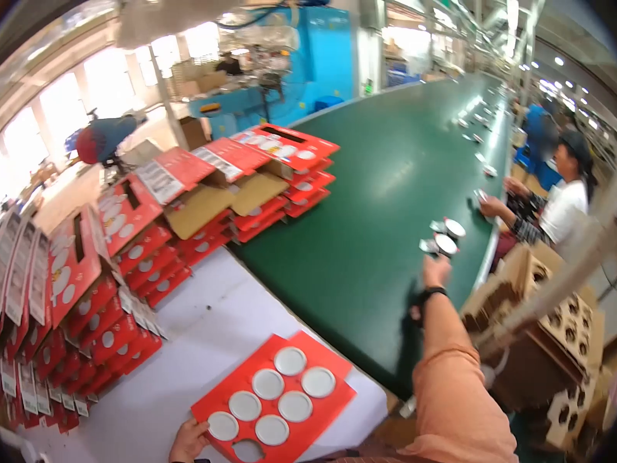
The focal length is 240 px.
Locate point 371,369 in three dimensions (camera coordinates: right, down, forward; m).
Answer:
(0.155, 0.330, 0.486)

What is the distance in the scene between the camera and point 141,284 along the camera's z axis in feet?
1.713

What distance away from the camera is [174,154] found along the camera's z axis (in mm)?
693

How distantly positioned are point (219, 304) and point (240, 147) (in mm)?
524

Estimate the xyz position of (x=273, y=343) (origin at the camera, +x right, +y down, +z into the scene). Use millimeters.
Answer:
(-84, 274, 533)

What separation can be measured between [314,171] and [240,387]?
668mm

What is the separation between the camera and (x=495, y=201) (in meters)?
0.768

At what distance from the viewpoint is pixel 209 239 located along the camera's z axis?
2.370 feet

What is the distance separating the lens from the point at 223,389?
1.437 ft

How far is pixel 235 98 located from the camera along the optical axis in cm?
193.8

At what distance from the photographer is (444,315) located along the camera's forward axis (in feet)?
1.250

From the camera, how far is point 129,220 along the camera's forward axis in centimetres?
46.6

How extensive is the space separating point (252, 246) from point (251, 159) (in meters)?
0.281

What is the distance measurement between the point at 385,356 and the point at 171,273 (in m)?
0.631

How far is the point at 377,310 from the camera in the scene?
2.067 feet

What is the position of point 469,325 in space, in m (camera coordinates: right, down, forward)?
(0.411, 0.232, 0.465)

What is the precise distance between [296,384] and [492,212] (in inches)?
37.43
